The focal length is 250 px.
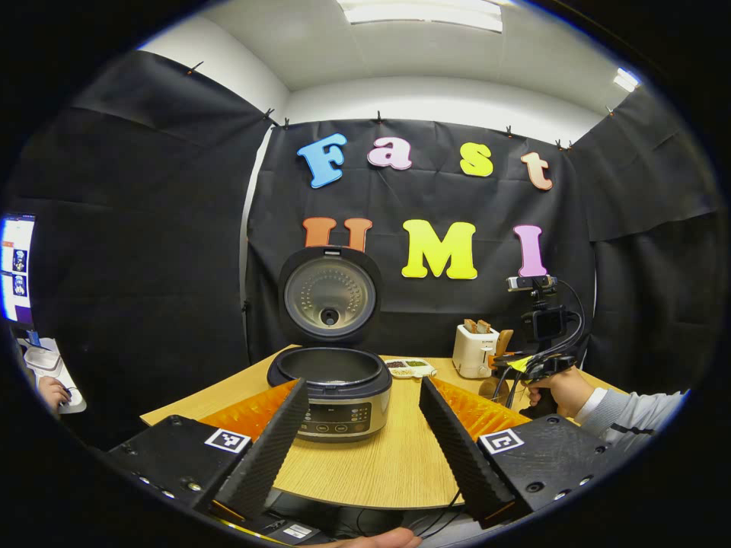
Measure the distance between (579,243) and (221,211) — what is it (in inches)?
71.25

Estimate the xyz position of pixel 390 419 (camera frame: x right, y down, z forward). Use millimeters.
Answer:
(51, 361, 440)

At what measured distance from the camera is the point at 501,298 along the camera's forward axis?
990mm

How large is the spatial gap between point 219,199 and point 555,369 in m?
1.289

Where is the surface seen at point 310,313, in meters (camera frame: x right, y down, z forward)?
(-0.123, 0.099, 0.525)

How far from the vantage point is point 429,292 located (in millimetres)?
1048

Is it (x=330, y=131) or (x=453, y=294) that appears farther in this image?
(x=330, y=131)

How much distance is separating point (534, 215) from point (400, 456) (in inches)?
50.39

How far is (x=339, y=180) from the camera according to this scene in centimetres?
113.1

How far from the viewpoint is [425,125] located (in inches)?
42.93

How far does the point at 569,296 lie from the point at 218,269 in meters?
1.719

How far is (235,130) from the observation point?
35.26 inches

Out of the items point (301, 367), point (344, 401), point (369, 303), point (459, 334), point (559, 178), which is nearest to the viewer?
point (344, 401)

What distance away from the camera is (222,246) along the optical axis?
0.973 metres

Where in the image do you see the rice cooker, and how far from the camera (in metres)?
[336, 395], 0.320 metres

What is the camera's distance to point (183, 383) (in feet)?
2.422

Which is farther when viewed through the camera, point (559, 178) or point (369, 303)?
point (559, 178)

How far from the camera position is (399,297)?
3.469 feet
